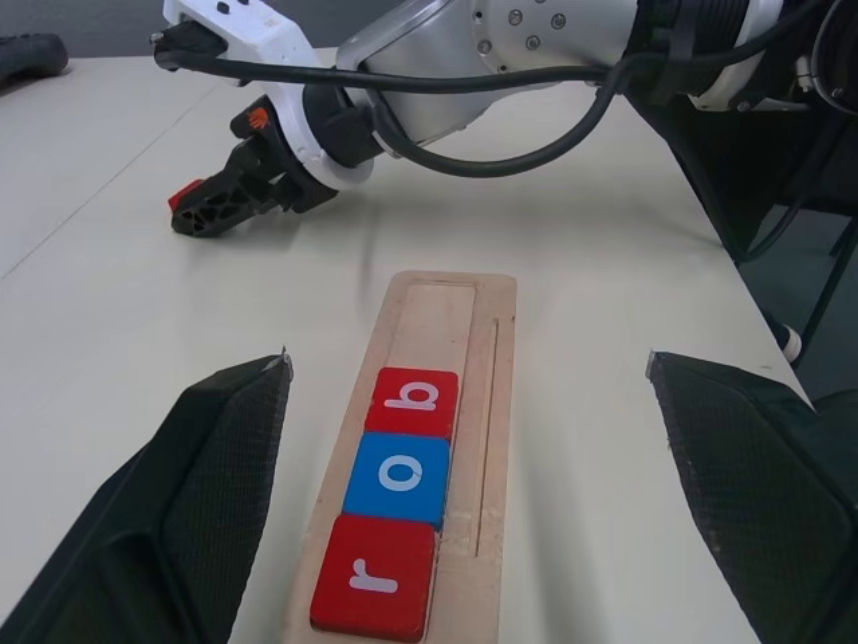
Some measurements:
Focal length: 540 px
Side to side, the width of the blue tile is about 0.03 m.
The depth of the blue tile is 0.17 m.
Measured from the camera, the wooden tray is 0.23 m away.
